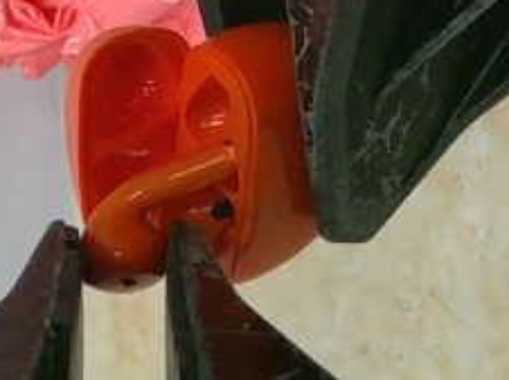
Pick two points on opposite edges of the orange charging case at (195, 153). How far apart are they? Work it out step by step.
True size ≈ 4.0 cm
Edges: (73, 169), (301, 140)
Size in the image = √((301 − 73)² + (169 − 140)²) = 230 px
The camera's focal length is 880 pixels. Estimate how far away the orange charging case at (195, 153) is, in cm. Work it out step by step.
Depth = focal length × true size ÷ size in the image = 880 × 4.0 ÷ 230 = 15.3 cm
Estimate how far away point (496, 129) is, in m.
0.340
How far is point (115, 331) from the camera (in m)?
0.671
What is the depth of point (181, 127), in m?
0.152
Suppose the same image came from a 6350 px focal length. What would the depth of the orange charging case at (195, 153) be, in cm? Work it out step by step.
Depth = focal length × true size ÷ size in the image = 6350 × 4.0 ÷ 230 = 110.4 cm
